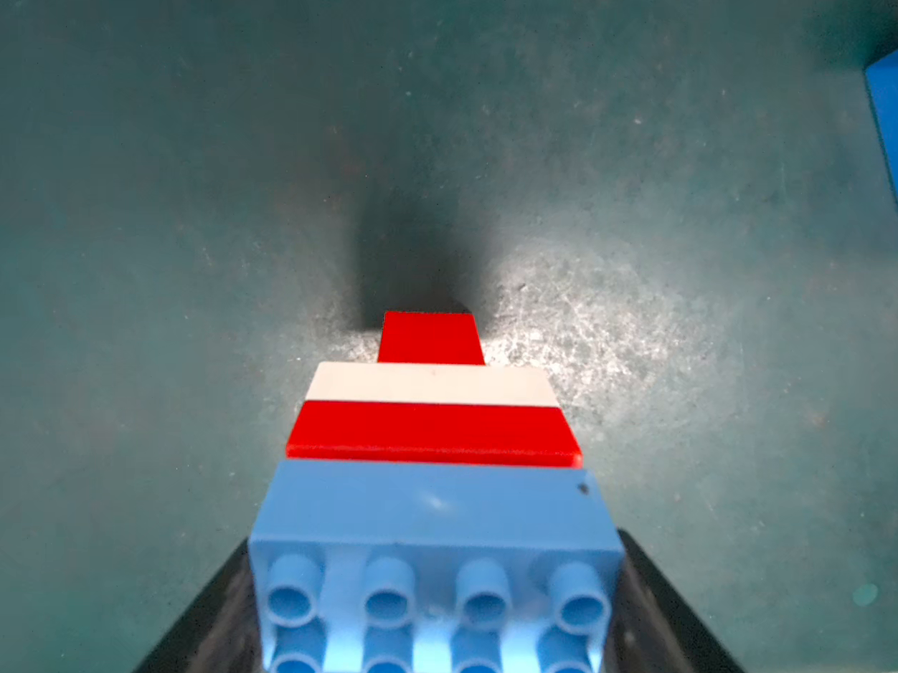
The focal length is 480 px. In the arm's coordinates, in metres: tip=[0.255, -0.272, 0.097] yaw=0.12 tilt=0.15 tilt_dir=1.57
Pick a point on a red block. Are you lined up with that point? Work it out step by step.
Red block: pixel (431, 432)
Spot straight below the gripper: (429, 573)
Offset right in the picture ≈ 0.001 m
Offset up in the picture ≈ 0.026 m
Picture right, in the arm's axes = (cos(yaw), sin(yaw)) = (cos(0.12), sin(0.12)) = (0.993, 0.120)
Picture up, in the arm's axes = (-sin(yaw), cos(yaw)) = (-0.120, 0.993)
Move = offset right · picture right + offset up · picture up = 0.001 · (0.993, 0.120) + 0.026 · (-0.120, 0.993) = (-0.002, 0.026) m
Target = tip + move = (0.255, -0.272) + (-0.002, 0.026) = (0.253, -0.246) m
Length of the move = √((-0.002)² + 0.026²) = 0.026 m
Lined up (within 0.02 m)? 0.026 ≥ 0.02, so no
